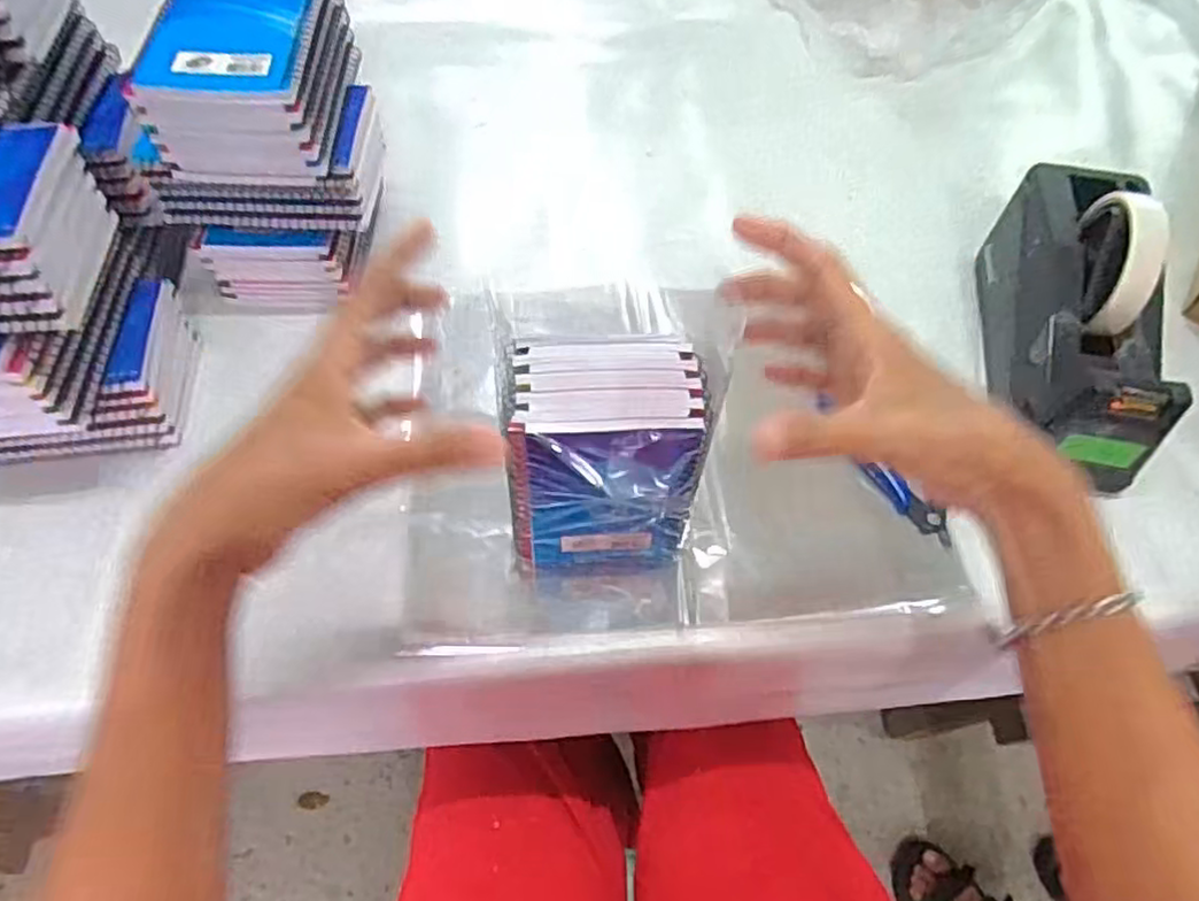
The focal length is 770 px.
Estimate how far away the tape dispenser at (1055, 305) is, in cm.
49.5
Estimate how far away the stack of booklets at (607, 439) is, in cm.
41.2
